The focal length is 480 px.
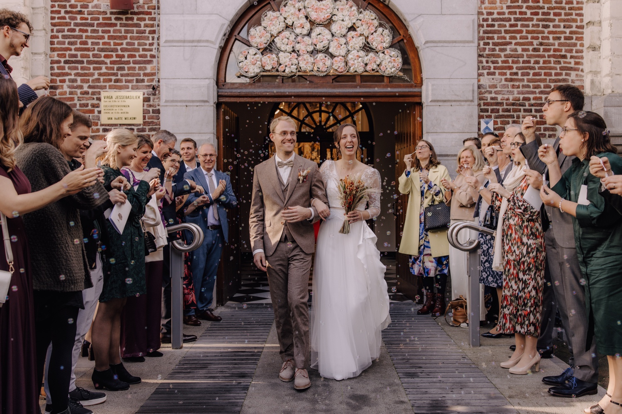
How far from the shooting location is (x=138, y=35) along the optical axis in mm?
6824

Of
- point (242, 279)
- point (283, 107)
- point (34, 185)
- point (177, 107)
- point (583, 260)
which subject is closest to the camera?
point (34, 185)

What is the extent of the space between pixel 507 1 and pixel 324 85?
9.41ft

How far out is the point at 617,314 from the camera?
10.3ft

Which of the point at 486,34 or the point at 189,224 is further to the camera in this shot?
the point at 486,34

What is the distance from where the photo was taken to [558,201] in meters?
3.50

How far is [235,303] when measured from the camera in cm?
707

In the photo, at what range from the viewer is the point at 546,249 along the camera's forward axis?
13.5 ft

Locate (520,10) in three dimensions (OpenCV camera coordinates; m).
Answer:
(3.01, -2.82, 6.88)

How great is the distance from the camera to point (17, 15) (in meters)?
3.66

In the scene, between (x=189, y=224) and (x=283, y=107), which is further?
(x=283, y=107)

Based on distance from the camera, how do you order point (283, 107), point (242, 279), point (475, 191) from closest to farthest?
point (475, 191), point (242, 279), point (283, 107)

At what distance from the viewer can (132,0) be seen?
6719 mm

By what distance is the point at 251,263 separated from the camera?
41.6 feet

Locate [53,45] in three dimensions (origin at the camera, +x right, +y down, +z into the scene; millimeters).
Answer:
(-3642, -2283, 6793)

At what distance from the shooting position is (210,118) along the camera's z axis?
6762 mm

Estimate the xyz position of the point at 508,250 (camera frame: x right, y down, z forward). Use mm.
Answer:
(1756, 383, 4266)

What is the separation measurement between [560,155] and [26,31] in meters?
4.35

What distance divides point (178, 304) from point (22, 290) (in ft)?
8.14

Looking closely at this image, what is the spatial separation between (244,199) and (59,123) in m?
10.4

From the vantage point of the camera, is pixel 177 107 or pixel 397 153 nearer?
pixel 177 107

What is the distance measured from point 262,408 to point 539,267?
2591mm

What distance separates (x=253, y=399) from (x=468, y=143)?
4186 mm
